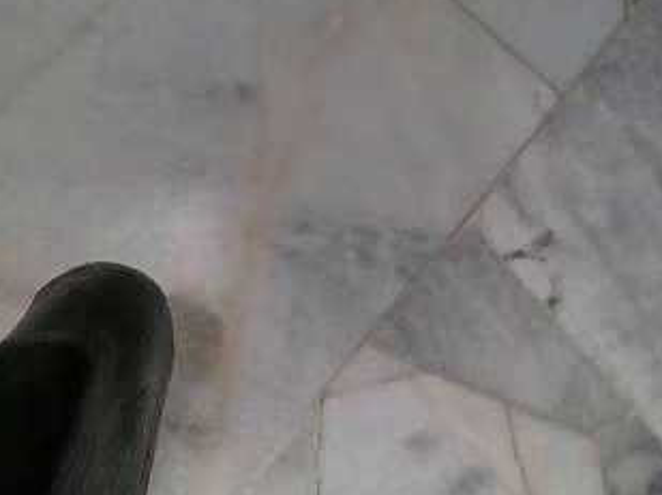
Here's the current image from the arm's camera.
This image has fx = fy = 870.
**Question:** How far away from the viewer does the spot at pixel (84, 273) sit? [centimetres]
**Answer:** about 9.8 centimetres

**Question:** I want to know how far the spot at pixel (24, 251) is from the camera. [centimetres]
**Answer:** about 62.7 centimetres

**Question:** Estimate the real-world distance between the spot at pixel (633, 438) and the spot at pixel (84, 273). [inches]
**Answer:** about 27.0 inches

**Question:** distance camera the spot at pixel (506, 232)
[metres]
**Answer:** about 0.700 metres

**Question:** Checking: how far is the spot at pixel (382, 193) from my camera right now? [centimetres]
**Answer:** about 68.2 centimetres

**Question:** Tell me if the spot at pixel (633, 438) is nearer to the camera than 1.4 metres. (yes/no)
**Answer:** yes

